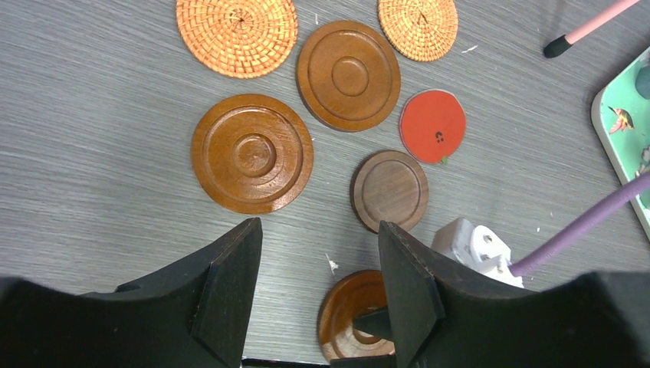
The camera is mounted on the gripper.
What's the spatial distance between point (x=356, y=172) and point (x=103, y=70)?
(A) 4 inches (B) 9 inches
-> (B)
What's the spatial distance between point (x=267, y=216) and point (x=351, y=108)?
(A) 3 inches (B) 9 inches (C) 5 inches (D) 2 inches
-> (C)
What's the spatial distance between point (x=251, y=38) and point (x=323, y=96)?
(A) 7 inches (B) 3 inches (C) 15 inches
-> (B)
